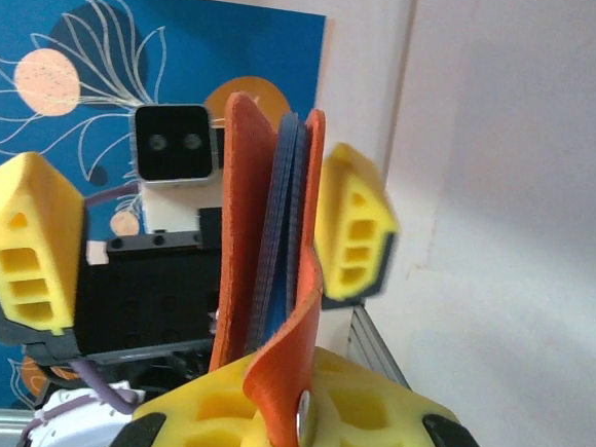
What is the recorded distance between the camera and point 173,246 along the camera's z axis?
0.20 metres

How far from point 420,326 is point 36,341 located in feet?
1.42

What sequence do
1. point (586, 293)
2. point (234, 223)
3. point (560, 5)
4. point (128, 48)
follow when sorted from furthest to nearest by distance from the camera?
point (128, 48), point (560, 5), point (586, 293), point (234, 223)

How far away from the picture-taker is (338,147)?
142 millimetres

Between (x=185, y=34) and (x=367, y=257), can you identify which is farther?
(x=185, y=34)

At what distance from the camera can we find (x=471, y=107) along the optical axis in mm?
423

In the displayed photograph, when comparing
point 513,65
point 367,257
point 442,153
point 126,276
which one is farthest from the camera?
point 442,153

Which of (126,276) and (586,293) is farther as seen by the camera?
(586,293)

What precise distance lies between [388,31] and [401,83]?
0.09 metres

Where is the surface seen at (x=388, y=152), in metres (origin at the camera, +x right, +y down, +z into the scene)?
(0.152, -0.119, 0.682)

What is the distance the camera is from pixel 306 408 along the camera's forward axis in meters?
0.07

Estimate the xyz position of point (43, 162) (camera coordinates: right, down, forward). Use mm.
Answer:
(-79, -19, 123)

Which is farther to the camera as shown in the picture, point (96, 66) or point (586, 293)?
point (96, 66)

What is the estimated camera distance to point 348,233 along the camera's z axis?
14.9 cm

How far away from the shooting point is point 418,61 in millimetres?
579

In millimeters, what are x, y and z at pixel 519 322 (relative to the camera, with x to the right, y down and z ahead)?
(174, 78, 320)

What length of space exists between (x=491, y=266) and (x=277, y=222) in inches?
12.70

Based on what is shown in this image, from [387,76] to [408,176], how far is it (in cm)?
20.5

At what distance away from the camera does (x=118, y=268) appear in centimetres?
18.3

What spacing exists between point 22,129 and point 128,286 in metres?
0.62

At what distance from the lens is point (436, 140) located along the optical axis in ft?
1.64

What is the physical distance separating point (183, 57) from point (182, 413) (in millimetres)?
668

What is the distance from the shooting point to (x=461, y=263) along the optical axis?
1.350 ft
